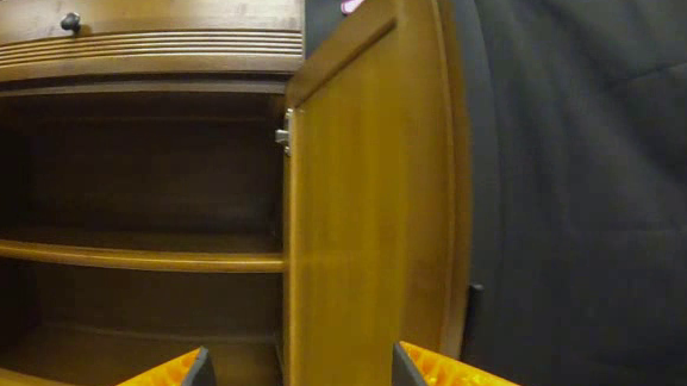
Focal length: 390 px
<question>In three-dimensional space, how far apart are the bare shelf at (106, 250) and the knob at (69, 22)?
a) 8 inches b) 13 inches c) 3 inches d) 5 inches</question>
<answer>b)</answer>
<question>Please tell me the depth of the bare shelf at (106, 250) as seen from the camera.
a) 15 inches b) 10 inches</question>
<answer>a)</answer>
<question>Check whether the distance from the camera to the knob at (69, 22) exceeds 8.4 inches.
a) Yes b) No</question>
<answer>a)</answer>
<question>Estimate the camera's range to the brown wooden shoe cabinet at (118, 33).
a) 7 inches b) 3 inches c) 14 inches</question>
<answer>c)</answer>
